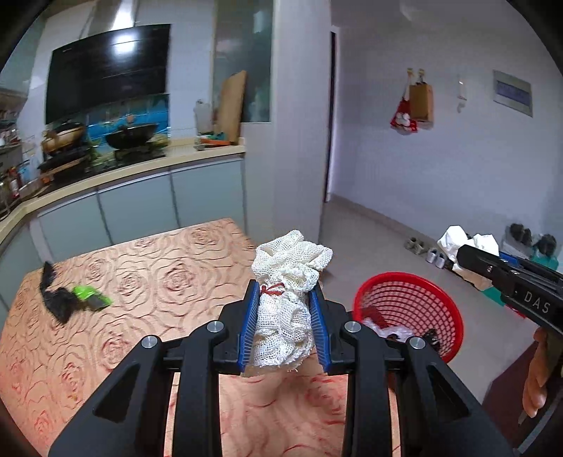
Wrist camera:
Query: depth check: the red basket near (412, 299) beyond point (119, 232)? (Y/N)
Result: N.
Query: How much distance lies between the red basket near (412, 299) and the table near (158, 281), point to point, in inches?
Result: About 18.6 inches.
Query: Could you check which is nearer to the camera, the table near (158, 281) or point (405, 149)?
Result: The table near (158, 281).
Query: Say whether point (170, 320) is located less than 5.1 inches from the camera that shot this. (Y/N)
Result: N.
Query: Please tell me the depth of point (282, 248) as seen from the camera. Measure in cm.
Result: About 13.1 centimeters.
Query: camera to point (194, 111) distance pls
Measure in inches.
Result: About 48.9 inches.
